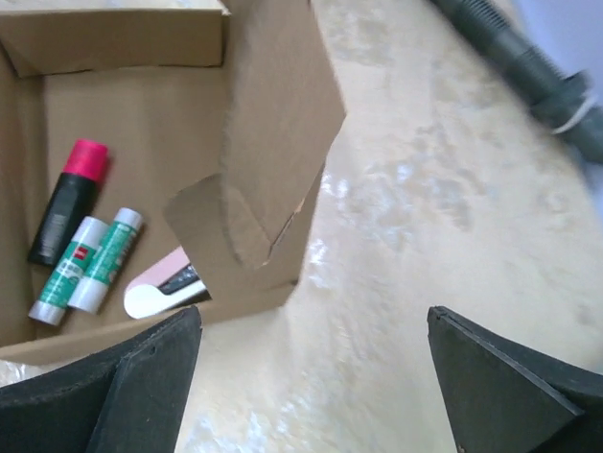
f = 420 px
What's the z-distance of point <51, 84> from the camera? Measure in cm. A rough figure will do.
About 38 centimetres.

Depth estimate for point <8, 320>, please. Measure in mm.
267 millimetres.

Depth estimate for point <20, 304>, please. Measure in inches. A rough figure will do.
Looks like 11 inches.

